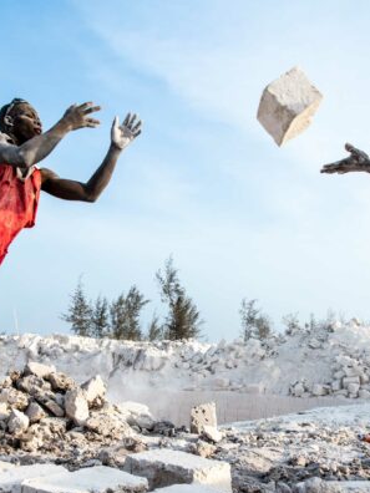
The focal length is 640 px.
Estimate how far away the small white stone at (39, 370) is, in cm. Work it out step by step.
Opposite edges: (24, 365), (54, 372)
Real size ≈ 28.5 cm
Size in pixels = √((54 − 24)² + (372 − 365)²) = 31 px
Depth = focal length × real size ÷ size in pixels = 640 × 28.5 ÷ 31 = 588.4 cm
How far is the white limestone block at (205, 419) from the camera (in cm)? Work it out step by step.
Opposite edges: (200, 403), (200, 433)
Real size ≈ 27.1 cm
Size in pixels = 433 − 403 = 30 px
Depth = focal length × real size ÷ size in pixels = 640 × 27.1 ÷ 30 = 578.1 cm
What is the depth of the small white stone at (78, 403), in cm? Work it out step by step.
Opposite edges: (73, 386), (79, 425)
Real size ≈ 32.3 cm
Size in pixels = √((79 − 73)² + (425 − 386)²) = 39 px
Depth = focal length × real size ÷ size in pixels = 640 × 32.3 ÷ 39 = 530.1 cm
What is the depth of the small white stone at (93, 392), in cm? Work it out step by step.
Opposite edges: (88, 379), (101, 405)
Real size ≈ 26.3 cm
Size in pixels = √((101 − 88)² + (405 − 379)²) = 29 px
Depth = focal length × real size ÷ size in pixels = 640 × 26.3 ÷ 29 = 580.4 cm
